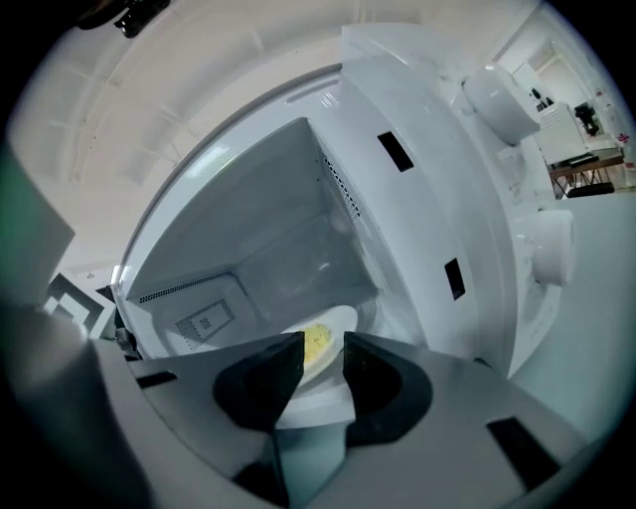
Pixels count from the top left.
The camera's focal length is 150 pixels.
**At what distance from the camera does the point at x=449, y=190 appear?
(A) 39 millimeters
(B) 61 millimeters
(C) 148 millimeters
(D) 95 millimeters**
(B)

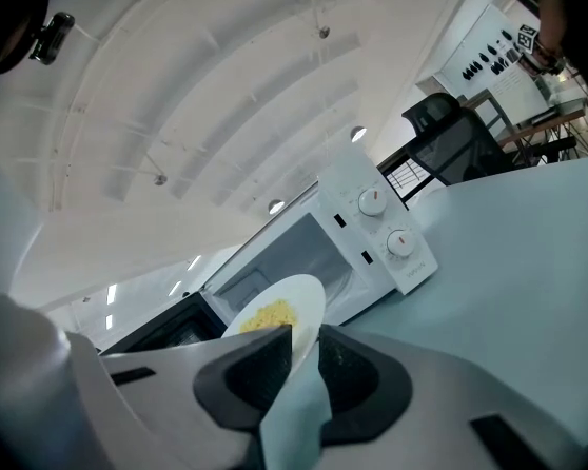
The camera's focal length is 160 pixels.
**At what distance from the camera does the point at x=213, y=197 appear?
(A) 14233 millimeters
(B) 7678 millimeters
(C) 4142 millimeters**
(C)

